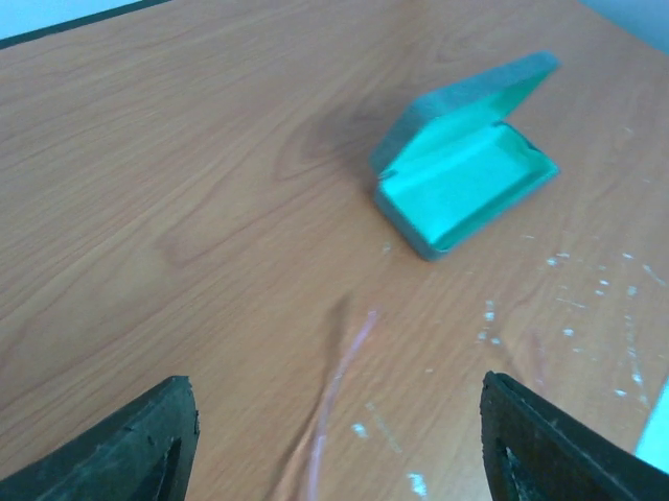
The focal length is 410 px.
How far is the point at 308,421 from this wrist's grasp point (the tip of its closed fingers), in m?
0.12

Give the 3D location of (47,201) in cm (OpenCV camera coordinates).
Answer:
(-16.1, -2.8, 23.0)

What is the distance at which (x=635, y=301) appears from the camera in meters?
0.30

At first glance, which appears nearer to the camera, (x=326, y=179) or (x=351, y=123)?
(x=326, y=179)

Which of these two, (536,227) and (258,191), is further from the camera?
(536,227)

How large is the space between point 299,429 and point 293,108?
0.23 meters

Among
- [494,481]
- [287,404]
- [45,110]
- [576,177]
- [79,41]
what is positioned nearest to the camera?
[494,481]

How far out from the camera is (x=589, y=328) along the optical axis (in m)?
0.28

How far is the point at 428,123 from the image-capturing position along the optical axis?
0.23 meters

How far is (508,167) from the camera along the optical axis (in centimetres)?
34.3

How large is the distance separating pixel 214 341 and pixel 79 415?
0.07m

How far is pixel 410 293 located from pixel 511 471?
180 mm

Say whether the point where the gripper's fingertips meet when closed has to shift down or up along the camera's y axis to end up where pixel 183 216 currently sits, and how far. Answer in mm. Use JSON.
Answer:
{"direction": "up", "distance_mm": 56}

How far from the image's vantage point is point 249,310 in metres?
0.23

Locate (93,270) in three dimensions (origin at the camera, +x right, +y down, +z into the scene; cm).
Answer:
(-12.7, 1.0, 21.6)

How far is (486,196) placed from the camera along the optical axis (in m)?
0.32

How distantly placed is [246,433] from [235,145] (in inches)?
7.38

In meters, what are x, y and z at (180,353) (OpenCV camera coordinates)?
(-0.076, 0.051, 0.206)

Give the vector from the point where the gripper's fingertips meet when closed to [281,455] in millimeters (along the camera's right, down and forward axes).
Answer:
(-25, 62, 98)

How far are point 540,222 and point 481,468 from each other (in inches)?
7.73

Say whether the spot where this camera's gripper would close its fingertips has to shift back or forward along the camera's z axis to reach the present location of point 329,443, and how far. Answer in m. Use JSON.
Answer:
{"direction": "forward", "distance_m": 0.107}

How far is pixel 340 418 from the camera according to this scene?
8.24 inches

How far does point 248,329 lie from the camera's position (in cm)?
22.1

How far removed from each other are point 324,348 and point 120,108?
0.21 m

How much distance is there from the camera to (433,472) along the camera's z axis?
0.678 ft

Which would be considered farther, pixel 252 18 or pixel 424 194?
pixel 252 18

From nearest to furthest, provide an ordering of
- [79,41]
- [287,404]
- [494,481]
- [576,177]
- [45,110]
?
[494,481] < [287,404] < [45,110] < [79,41] < [576,177]
